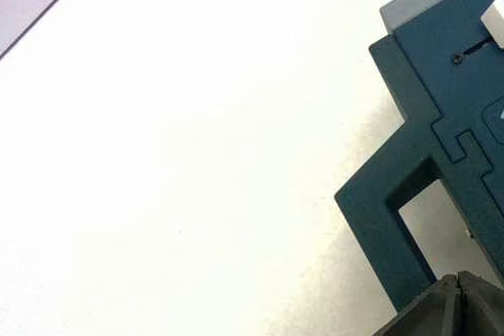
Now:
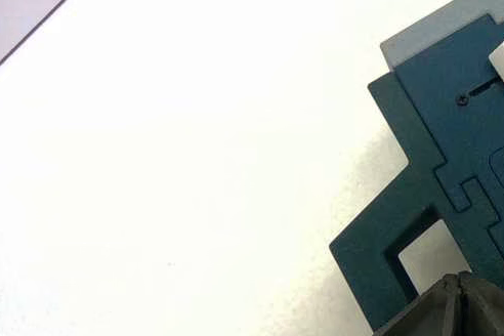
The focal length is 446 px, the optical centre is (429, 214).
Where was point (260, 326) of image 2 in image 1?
[268, 288]
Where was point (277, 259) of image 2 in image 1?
[283, 224]
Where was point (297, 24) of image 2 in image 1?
out of view
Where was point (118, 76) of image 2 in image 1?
[127, 52]
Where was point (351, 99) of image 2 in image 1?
[352, 71]
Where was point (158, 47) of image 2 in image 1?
[165, 24]
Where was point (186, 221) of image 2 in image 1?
[196, 190]
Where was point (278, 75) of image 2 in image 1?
[281, 49]
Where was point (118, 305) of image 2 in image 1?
[132, 270]
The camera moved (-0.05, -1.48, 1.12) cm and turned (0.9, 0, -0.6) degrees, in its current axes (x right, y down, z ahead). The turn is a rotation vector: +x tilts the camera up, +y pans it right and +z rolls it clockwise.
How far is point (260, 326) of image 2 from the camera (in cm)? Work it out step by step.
In image 1: (268, 288)
Lens distortion: small
Without the rotation = (268, 288) rotated by (-0.9, 0, 0.6) degrees = (267, 294)
Shift in y = 294 - 326 = -32 px
Pixels from centre = 294 - 214 = 80 px
Depth = (focal length * move down - pixels from centre * move ahead) / shift = (446 * (-1.48) - 80 * 1.12) / (-32) = (-660.08 - 89.6) / (-32) = -749.68 / (-32) = 23.4 cm
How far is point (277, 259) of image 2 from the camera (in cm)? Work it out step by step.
In image 1: (283, 224)
Lens distortion: small
Without the rotation = (283, 224) rotated by (-0.9, 0, 0.6) degrees = (283, 229)
Shift in y = 229 - 259 = -30 px
Pixels from centre = 229 - 214 = 15 px
Depth = (focal length * move down - pixels from centre * move ahead) / shift = (446 * (-1.48) - 15 * 1.12) / (-30) = (-660.08 - 16.8) / (-30) = -676.88 / (-30) = 22.6 cm
